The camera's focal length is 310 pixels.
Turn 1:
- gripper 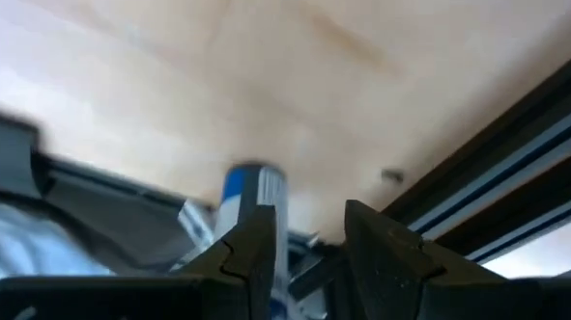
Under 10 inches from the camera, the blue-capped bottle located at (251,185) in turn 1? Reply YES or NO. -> YES
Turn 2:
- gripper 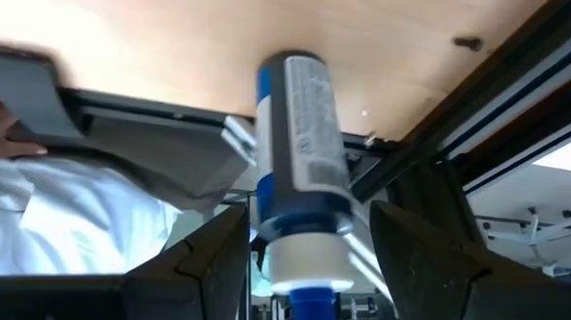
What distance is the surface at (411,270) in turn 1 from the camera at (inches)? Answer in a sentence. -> From where the picture was taken, the surface at (411,270) in turn 1 is about 2.4 inches away.
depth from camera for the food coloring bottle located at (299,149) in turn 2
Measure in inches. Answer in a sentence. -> Relative to the camera, the food coloring bottle located at (299,149) in turn 2 sits at a depth of 4.3 inches.
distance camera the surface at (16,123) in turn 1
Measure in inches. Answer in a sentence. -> The camera's distance to the surface at (16,123) in turn 1 comes out to 5.7 inches.
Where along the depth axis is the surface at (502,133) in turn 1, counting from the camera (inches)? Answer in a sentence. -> The estimated depth of the surface at (502,133) in turn 1 from the camera is 5.7 inches.
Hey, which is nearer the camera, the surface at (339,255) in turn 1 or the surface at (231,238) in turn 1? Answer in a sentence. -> In the comparison between the surface at (339,255) in turn 1 and the surface at (231,238) in turn 1, the closer to the camera is the surface at (231,238) in turn 1.
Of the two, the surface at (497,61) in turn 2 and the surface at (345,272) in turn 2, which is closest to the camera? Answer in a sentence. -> From the camera's viewpoint, the closer of the surface at (497,61) in turn 2 and the surface at (345,272) in turn 2 is the surface at (345,272) in turn 2.
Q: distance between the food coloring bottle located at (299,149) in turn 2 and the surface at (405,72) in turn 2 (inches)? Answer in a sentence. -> The distance from the food coloring bottle located at (299,149) in turn 2 to the surface at (405,72) in turn 2 is 3.1 inches.
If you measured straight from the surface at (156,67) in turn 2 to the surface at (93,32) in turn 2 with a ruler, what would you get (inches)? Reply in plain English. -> Straight-line distance, the surface at (156,67) in turn 2 to the surface at (93,32) in turn 2: 1.1 inches.
